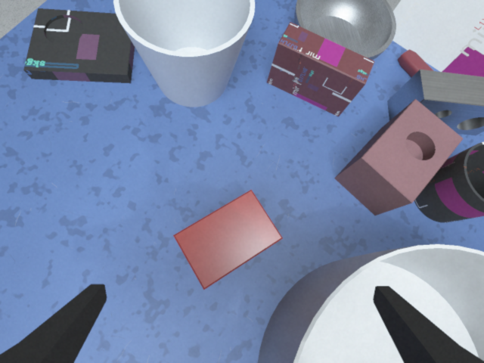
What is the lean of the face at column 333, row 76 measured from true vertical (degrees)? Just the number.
0

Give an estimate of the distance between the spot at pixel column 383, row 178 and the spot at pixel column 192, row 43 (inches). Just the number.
7.6

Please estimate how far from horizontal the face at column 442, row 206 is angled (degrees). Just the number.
89

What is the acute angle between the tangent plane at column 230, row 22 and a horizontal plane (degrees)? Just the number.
80

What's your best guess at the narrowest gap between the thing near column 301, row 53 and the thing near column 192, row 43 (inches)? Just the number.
1.0

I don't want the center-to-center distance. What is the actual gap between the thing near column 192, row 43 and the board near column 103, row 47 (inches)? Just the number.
0.7

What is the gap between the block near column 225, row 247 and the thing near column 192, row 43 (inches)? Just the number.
3.3

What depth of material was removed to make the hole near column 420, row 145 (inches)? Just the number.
0.5

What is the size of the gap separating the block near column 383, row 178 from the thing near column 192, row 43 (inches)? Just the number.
4.3

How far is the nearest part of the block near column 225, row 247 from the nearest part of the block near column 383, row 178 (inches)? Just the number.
3.0

